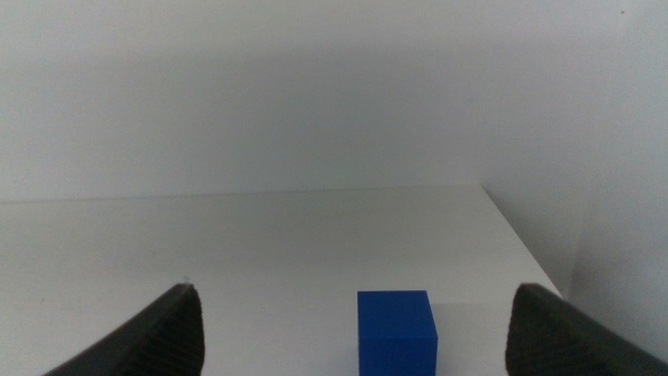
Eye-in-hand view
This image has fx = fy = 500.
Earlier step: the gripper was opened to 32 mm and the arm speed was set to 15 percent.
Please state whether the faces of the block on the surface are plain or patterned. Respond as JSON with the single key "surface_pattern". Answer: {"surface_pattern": "plain"}
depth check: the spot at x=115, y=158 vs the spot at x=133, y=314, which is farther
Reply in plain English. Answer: Looks like the spot at x=115, y=158.
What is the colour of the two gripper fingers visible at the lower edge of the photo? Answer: Black
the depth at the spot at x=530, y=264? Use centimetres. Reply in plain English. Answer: Looks like 49.1 cm.
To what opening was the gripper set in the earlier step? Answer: 32 mm
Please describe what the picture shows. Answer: The picture shows a blue block on a pale surface between two dark gripper fingers, with plain pale walls behind and to the right.
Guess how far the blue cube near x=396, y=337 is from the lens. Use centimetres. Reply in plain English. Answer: 31.5 cm from the camera.
